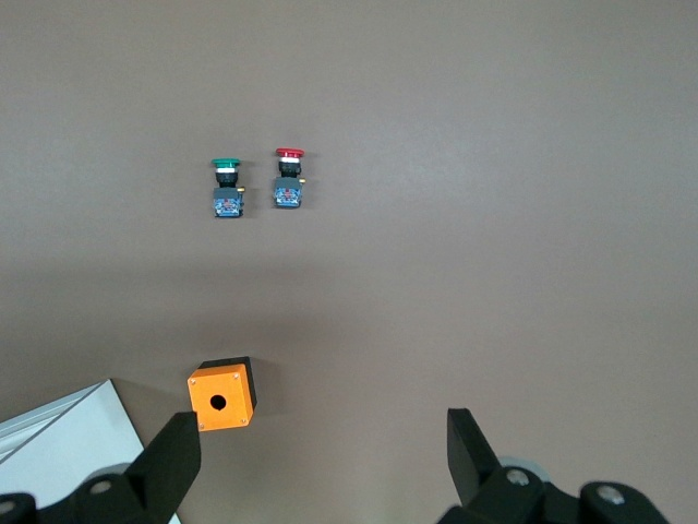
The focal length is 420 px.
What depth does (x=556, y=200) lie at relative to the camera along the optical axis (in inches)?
23.73

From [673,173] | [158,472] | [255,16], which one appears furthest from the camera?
[673,173]

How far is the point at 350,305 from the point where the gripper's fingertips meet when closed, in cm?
45.7

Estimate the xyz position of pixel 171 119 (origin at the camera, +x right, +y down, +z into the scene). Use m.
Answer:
(-0.247, -0.198, 0.577)

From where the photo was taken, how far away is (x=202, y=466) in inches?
25.69

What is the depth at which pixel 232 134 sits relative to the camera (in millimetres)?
582

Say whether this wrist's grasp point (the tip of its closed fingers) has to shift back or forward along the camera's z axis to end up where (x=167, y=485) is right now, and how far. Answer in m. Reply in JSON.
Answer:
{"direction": "back", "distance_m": 0.040}

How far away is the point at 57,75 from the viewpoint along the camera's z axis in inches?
22.24

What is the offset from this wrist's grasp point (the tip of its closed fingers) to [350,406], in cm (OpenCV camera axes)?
(0.9, 15.8, 48.0)

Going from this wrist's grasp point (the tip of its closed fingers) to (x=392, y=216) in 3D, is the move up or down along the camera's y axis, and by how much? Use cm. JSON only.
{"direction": "up", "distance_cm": 12.7}

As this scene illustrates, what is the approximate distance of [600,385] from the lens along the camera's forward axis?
64.5cm

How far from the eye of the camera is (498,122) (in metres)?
0.586

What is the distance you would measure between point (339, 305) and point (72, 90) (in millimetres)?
471

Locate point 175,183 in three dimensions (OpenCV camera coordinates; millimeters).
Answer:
(-248, -112, 590)

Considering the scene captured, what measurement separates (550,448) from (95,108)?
32.93 inches

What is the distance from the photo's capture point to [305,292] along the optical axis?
24.26 inches

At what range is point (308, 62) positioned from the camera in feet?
1.869

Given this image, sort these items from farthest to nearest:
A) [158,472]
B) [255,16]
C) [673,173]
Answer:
[673,173] → [255,16] → [158,472]

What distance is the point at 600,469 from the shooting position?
665 millimetres

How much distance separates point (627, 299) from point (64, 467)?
2.550 feet

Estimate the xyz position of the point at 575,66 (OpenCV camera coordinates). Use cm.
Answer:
(30.8, -27.2, 57.5)

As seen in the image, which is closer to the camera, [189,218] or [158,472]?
[158,472]

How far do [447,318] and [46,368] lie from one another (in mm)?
603

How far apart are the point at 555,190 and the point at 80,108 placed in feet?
2.207

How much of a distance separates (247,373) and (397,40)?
0.509 meters

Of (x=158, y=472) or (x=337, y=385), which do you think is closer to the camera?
(x=158, y=472)

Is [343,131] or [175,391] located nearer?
[343,131]
